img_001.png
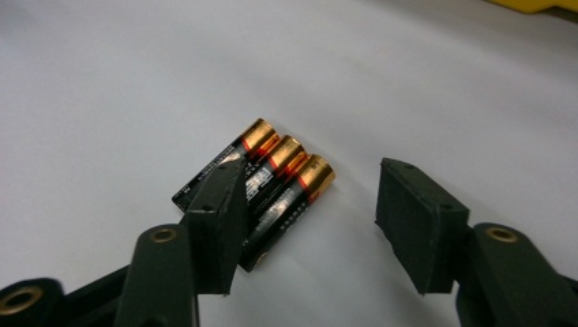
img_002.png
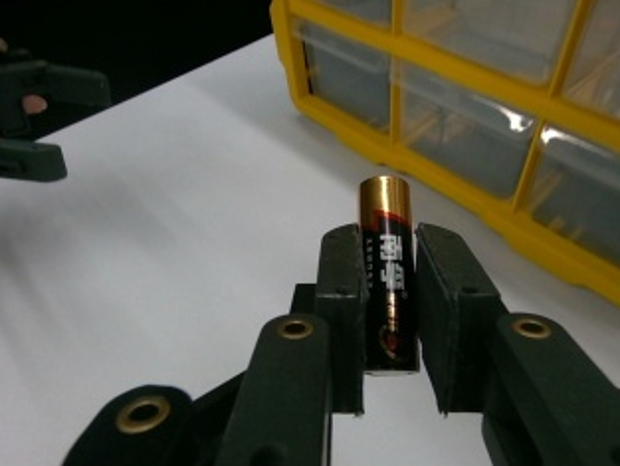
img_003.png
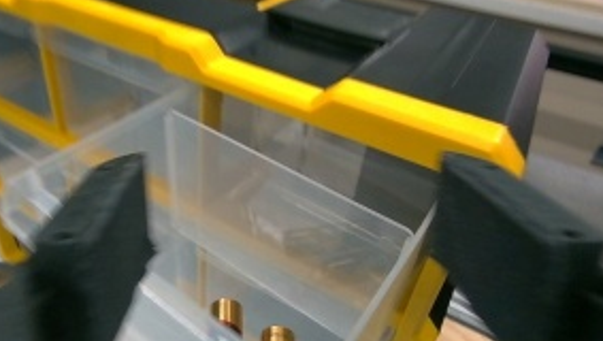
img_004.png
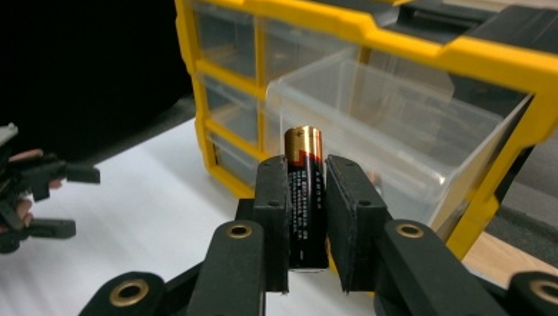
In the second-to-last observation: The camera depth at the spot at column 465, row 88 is 19 cm.
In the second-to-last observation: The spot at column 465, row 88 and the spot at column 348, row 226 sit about 7 cm from each other.
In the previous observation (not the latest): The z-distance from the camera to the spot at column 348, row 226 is 18 cm.
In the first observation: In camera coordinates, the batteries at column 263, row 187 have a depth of 11 cm.
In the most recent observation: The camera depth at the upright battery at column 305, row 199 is 10 cm.
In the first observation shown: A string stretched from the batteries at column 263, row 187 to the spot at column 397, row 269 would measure 6 cm.
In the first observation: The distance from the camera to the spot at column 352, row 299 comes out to 10 cm.
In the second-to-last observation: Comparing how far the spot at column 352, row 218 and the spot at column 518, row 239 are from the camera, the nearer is the spot at column 518, row 239.
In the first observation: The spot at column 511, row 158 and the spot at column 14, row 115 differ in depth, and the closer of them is the spot at column 511, row 158.
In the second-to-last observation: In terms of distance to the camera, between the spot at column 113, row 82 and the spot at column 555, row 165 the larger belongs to the spot at column 555, row 165.
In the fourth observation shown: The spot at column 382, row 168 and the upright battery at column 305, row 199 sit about 7 cm from each other.
